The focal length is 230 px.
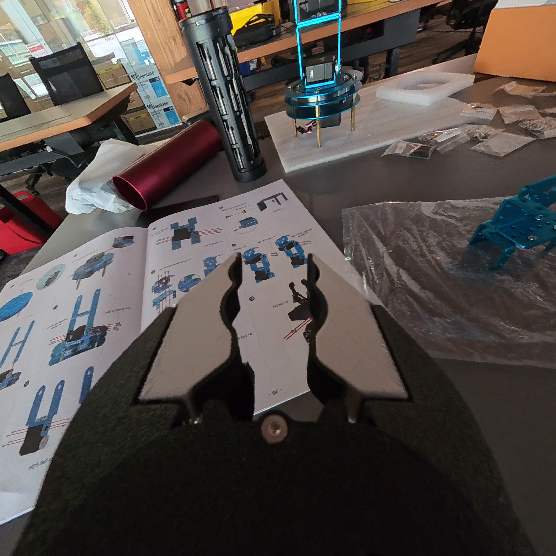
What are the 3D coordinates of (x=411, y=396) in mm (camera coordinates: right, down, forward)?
(36, 31, 62)

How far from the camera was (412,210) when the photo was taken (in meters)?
0.246

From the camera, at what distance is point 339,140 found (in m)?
0.387

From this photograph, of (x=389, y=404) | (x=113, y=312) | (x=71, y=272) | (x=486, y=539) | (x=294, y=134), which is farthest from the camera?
(x=294, y=134)

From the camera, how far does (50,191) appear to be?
9.262 ft

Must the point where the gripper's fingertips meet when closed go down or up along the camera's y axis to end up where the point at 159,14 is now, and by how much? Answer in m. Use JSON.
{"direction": "up", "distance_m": 1.913}

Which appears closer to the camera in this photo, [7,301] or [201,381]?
[201,381]

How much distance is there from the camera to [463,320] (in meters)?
0.170

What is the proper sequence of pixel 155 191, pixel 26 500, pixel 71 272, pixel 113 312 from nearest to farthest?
pixel 26 500 < pixel 113 312 < pixel 71 272 < pixel 155 191

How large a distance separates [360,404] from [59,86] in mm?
2759

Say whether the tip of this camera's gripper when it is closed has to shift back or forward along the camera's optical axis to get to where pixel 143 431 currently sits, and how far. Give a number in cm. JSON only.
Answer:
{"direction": "back", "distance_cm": 9.8}

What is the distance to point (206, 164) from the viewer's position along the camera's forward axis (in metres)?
0.447

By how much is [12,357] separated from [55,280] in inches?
3.92

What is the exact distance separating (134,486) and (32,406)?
0.763 ft

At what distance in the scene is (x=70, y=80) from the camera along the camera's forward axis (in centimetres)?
169.9

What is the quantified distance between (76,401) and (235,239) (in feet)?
0.669

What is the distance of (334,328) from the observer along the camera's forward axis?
0.270 ft

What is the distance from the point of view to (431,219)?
9.28 inches

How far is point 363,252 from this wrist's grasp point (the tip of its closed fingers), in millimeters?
114

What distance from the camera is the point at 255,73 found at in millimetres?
1020

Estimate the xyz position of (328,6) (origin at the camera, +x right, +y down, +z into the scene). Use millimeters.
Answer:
(242, -1305, 1122)

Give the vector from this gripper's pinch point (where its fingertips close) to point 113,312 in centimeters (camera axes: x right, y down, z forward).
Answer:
(-16.3, 4.9, 7.9)

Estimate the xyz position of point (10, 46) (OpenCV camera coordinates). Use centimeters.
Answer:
(-323.9, -281.1, 282.8)

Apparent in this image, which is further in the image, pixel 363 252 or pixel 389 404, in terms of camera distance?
pixel 363 252

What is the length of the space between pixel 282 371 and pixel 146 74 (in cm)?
440.4

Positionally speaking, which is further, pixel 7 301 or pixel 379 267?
pixel 7 301

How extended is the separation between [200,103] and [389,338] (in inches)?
106.50
